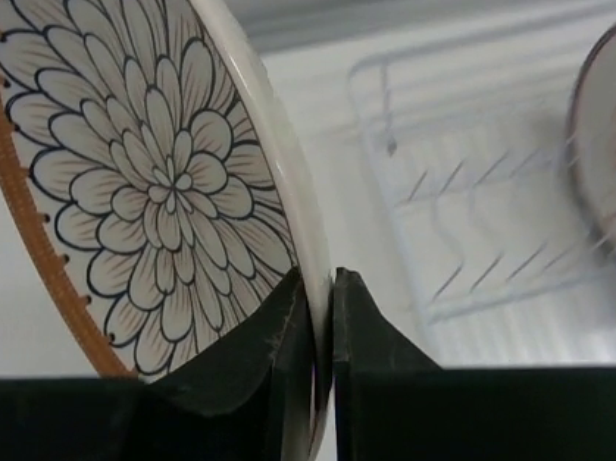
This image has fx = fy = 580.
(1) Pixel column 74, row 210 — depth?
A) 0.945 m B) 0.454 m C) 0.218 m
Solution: C) 0.218 m
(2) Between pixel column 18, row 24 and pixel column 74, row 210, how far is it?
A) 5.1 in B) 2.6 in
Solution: B) 2.6 in
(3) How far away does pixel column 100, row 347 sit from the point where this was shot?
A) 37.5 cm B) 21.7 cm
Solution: B) 21.7 cm
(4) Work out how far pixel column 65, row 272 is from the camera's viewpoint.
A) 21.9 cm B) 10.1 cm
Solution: A) 21.9 cm
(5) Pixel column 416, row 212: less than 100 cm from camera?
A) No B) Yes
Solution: B) Yes
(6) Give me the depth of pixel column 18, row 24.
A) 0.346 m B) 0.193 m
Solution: B) 0.193 m
